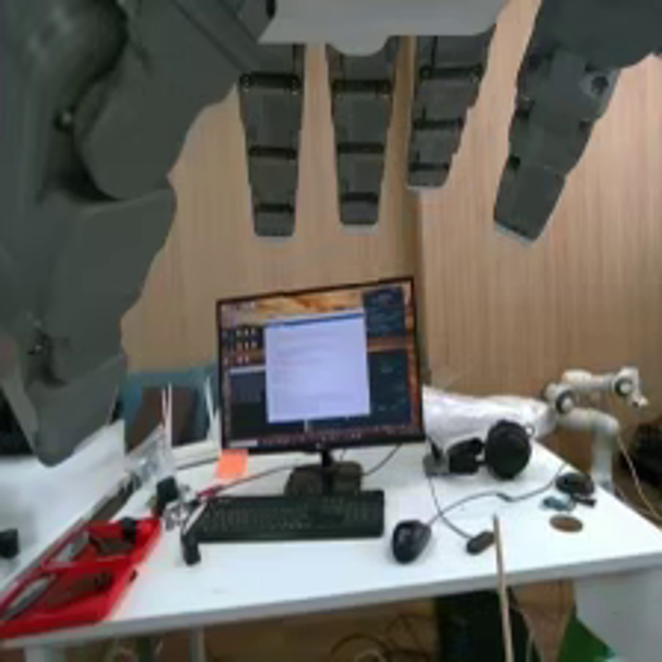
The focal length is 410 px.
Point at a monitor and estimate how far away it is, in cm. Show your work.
Location: (317, 370)
Endpoints: (219, 386), (418, 365)
Span in pixels = sqrt((418 - 219)^2 + (386 - 365)^2) = 200 px
Real span: about 52.5 cm
Depth = focal length * real span / span in pixels = 410 * 52.5 / 200 = 107.6 cm
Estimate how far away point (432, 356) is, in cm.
248.3
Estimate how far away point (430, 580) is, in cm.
68.7
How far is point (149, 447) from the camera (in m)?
1.073
